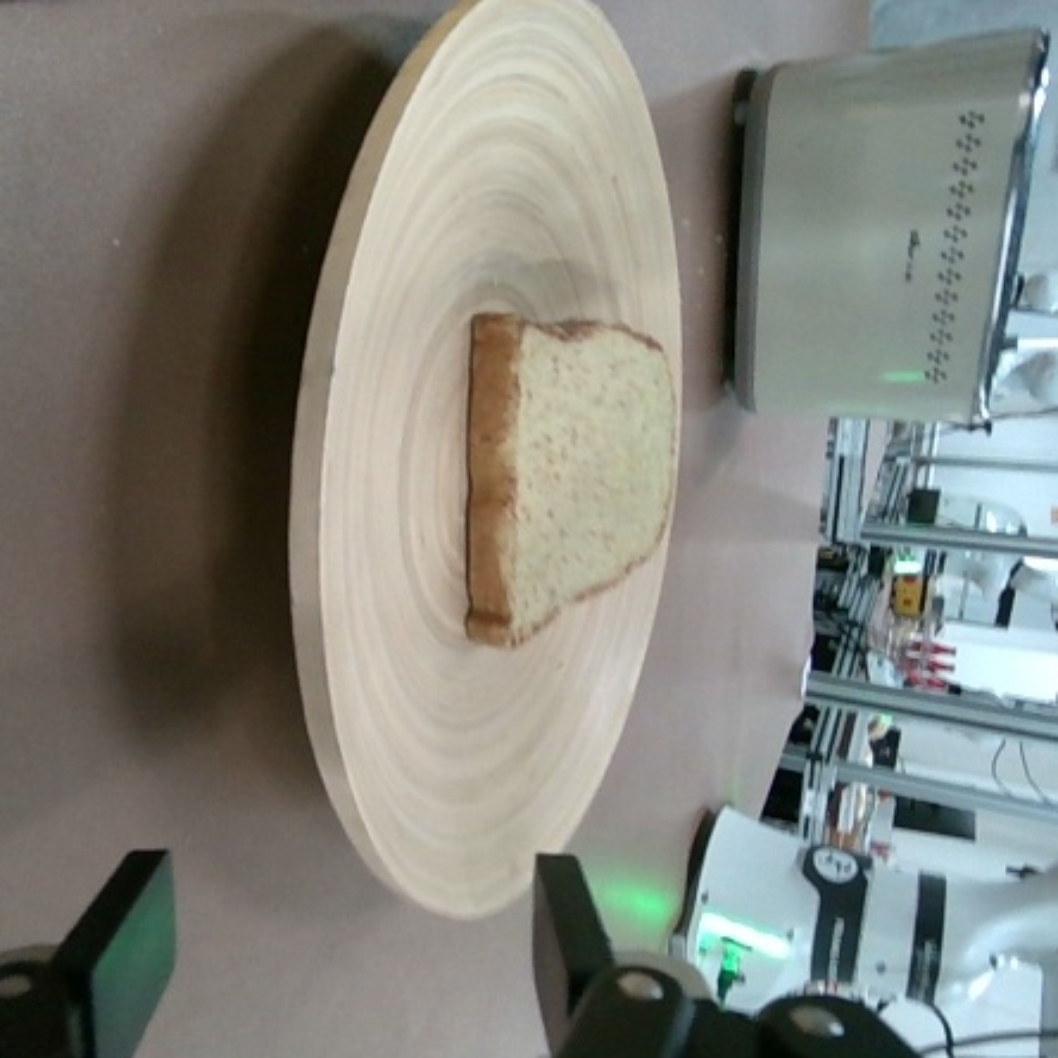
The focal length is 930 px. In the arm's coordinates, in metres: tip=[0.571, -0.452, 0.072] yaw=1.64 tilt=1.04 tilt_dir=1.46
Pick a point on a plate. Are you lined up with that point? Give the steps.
Plate: at (509, 179)
Where the gripper would land if it went straight down: (54, 822)
Error right in the image ≈ 0.182 m
Error up in the image ≈ 0.155 m
Image right, in the arm's axes = (cos(yaw), sin(yaw)) = (cos(1.64), sin(1.64)) = (-0.069, 0.998)
Image up, in the arm's axes = (-sin(yaw), cos(yaw)) = (-0.998, -0.069)
Move = error right · image right + error up · image up = 0.182 · (-0.069, 0.998) + 0.155 · (-0.998, -0.069) = (-0.167, 0.171) m
Goal = tip + move = (0.571, -0.452) + (-0.167, 0.171) = (0.404, -0.281) m
Length of the move = √((-0.167)² + 0.171²) = 0.239 m
Lined up (within 0.02 m)? 0.239 ≥ 0.02, so no
